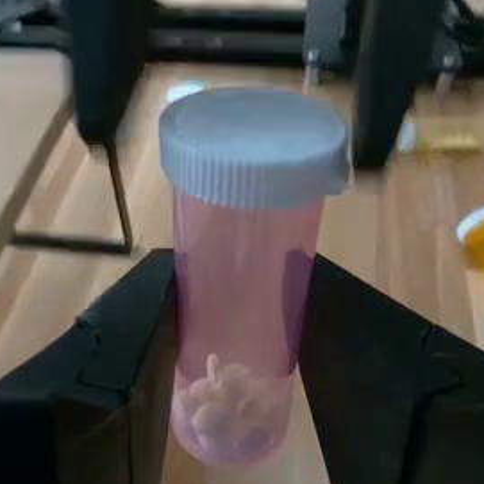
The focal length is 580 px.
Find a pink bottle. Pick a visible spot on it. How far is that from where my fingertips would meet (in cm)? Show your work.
Where the fingertips would meet: pixel (244, 279), depth ≈ 11.0 cm
Pink bottle: pixel (242, 254), depth ≈ 8.5 cm
Ahead = object depth − fingertip depth = 8.5 − 11.0 = -2.5 cm
Right of the fingertips ≈ -0.3 cm
Down from the fingertips ≈ -0.8 cm
Distance = √(ahead² + right² + down²) = √((-2.5)² + (-0.3)² + (-0.8)²) = 2.6 cm
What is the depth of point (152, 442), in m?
0.07
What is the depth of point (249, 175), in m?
0.08
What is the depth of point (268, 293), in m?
0.09
